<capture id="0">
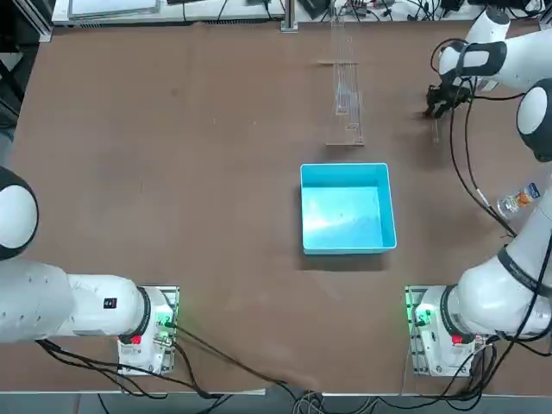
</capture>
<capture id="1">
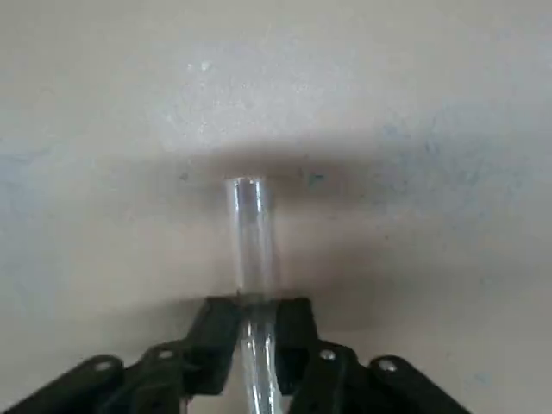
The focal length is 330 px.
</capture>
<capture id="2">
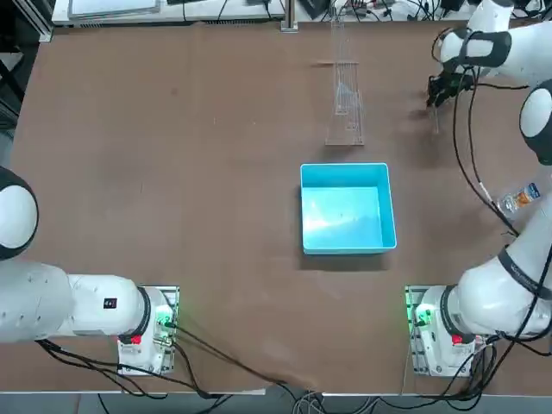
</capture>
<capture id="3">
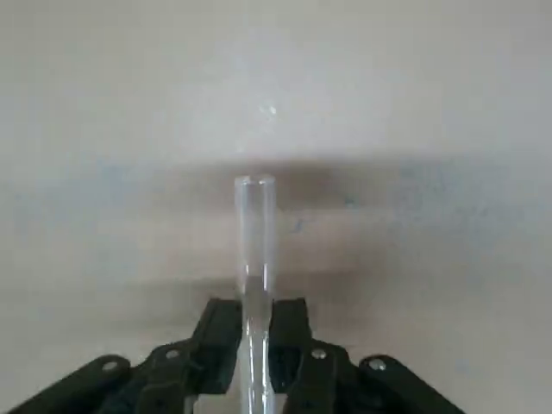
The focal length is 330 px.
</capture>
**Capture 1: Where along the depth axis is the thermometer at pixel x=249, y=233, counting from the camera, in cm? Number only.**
15.6

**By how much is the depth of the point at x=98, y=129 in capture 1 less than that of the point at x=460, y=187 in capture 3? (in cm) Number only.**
4.5

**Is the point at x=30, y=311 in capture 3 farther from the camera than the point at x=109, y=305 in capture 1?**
Yes

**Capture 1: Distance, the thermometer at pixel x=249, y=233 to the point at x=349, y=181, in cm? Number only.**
5.2

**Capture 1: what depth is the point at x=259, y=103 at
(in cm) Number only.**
14.8

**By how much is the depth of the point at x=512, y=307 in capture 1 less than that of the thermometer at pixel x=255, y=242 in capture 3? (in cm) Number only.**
4.3

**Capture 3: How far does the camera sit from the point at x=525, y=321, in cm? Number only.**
20.9

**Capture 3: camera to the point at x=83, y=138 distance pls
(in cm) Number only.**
20.2

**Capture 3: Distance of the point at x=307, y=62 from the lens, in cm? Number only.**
18.9

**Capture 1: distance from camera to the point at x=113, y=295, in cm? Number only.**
16.7

